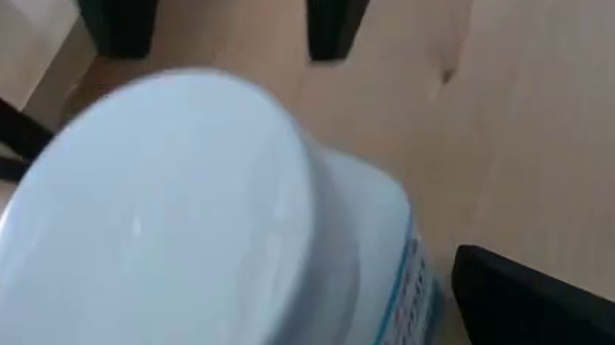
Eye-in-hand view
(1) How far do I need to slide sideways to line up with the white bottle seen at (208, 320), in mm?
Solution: left: 15 mm
